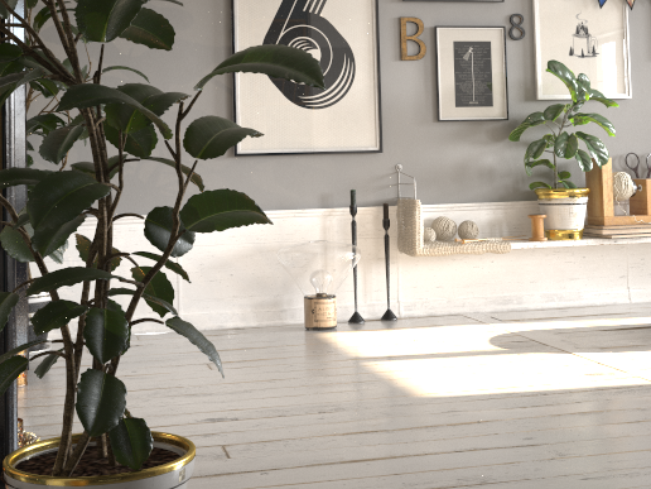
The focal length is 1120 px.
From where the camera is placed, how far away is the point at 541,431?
11.5 ft

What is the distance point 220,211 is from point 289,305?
3.93 m

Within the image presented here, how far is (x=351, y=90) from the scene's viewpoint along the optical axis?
19.6ft

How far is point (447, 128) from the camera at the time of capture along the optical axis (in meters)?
6.14

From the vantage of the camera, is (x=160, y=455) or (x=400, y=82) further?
(x=400, y=82)

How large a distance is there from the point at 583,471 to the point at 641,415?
0.71 meters

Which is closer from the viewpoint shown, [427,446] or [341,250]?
[427,446]

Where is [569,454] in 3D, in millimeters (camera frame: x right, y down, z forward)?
(686, 581, 3236)

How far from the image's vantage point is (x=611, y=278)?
6.42 metres

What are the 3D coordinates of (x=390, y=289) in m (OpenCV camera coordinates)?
(0.35, 0.24, 6.11)

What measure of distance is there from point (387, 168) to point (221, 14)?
1.22 metres

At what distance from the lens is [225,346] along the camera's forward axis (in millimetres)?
5283

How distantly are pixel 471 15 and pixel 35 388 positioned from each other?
10.4 feet

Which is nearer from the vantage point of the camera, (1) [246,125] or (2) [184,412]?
(2) [184,412]

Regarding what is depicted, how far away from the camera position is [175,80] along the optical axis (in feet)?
18.9

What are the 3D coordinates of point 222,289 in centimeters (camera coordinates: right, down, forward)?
(-53, 23, 590)

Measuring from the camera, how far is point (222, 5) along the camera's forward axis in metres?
5.80

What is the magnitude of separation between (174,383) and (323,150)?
1.93 m

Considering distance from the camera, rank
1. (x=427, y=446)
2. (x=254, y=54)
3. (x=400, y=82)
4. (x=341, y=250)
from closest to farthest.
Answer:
(x=254, y=54), (x=427, y=446), (x=341, y=250), (x=400, y=82)

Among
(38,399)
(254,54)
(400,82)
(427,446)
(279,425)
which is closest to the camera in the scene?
(254,54)

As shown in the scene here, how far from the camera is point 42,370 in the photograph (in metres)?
2.26

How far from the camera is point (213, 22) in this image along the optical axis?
5795 millimetres

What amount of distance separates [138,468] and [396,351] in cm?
300
